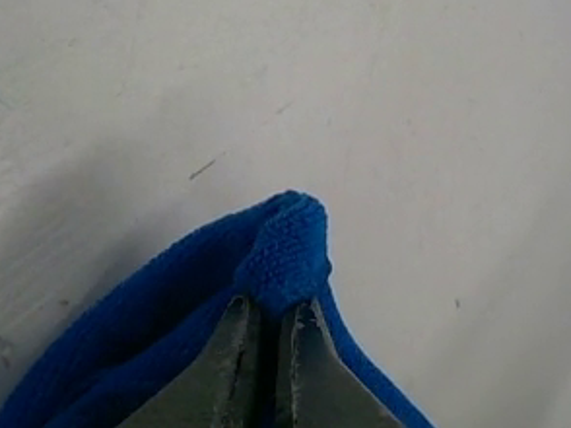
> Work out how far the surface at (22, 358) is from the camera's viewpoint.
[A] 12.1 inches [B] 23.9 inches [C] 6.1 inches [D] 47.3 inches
C
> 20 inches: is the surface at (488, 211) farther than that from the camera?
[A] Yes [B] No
B
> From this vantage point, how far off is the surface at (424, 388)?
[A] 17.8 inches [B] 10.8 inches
B
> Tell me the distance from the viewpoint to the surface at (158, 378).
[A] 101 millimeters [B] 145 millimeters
B
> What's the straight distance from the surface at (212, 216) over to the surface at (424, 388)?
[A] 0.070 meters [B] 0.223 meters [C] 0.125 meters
C
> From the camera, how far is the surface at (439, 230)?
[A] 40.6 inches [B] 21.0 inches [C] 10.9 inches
C
